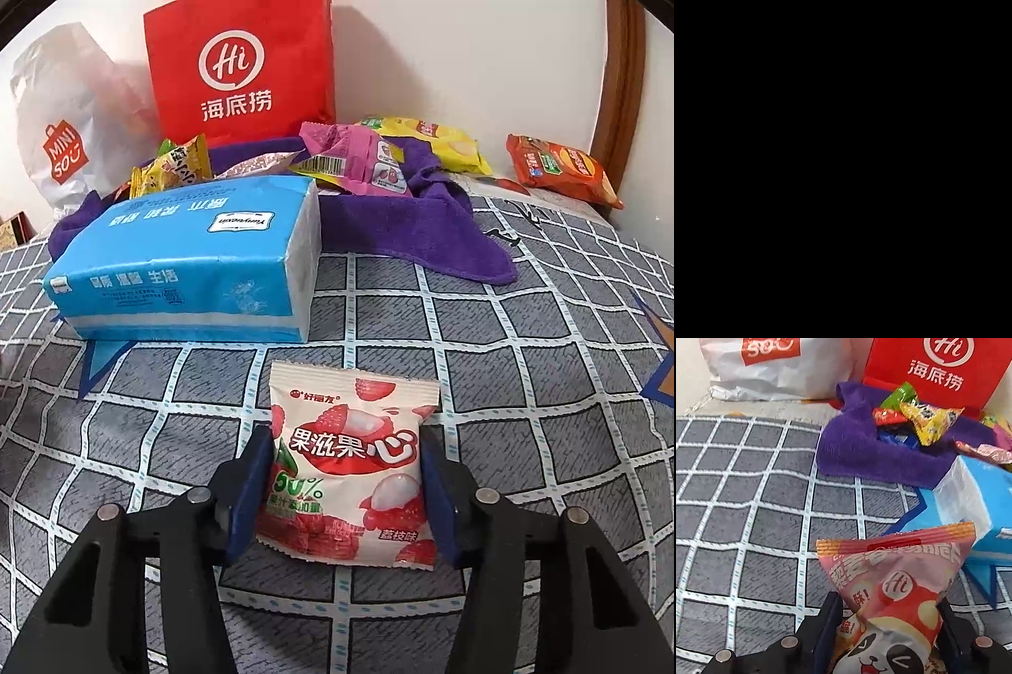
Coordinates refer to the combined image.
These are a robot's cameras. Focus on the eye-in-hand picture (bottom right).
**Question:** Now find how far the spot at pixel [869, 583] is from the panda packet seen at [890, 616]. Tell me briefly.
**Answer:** Somewhere around 1.6 centimetres.

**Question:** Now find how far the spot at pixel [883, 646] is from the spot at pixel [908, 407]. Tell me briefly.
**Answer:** Somewhere around 25.4 centimetres.

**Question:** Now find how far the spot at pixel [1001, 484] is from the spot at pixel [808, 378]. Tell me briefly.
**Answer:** Somewhere around 30.0 centimetres.

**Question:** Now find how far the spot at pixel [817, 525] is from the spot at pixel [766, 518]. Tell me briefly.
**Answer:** Somewhere around 4.0 centimetres.

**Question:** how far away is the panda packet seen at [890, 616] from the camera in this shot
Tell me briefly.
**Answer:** It's roughly 7.7 centimetres from the lens.

